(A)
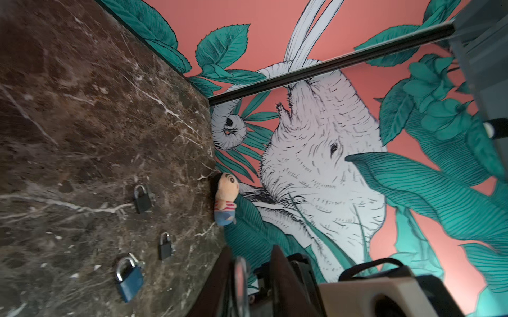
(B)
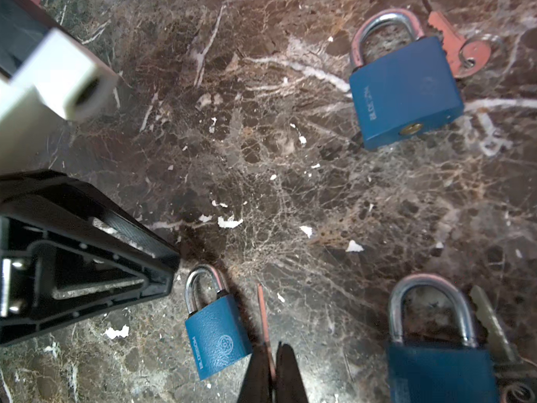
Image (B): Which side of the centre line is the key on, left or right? Right
